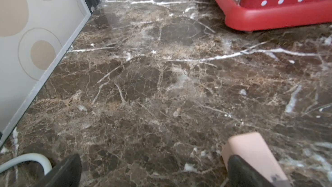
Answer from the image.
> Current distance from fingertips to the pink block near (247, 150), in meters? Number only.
0.072
